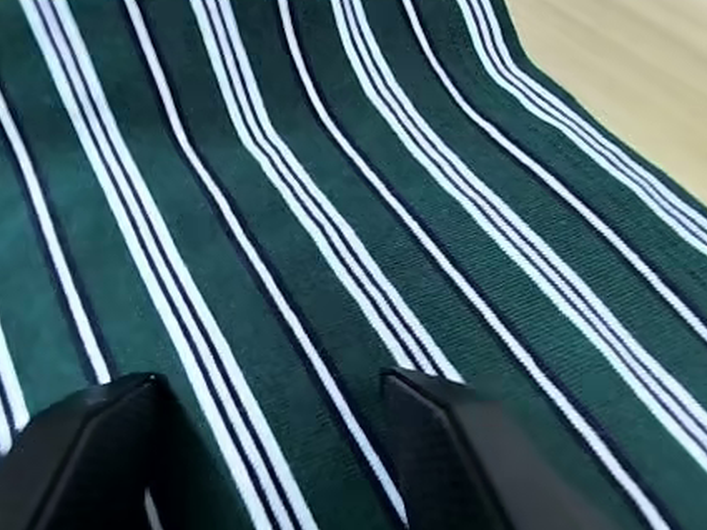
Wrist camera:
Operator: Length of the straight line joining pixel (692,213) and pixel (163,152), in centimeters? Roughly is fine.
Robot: ~14 centimeters
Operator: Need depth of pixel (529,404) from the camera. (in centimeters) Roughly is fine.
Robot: ~11 centimeters
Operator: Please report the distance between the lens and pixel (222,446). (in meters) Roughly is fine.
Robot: ~0.09 meters
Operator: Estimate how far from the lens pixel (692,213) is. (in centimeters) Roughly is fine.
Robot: ~14 centimeters
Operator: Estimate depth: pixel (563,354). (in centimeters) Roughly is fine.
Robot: ~12 centimeters
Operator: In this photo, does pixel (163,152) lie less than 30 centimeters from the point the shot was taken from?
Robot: yes
